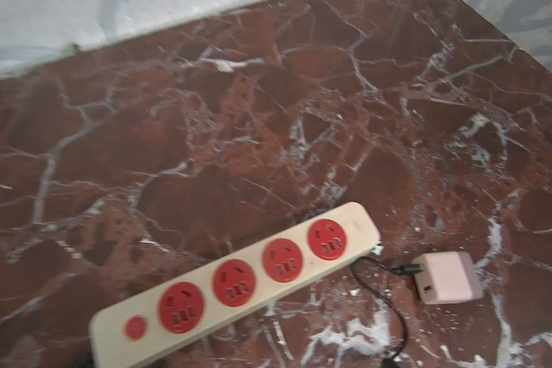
Find the true width of the power strip.
A: 1.9 inches
B: 1.1 inches
C: 3.5 inches
Answer: A: 1.9 inches
What is the maximum extent of the power strip?
A: 4.7 inches
B: 14.2 inches
C: 9.9 inches
D: 6.8 inches
Answer: C: 9.9 inches
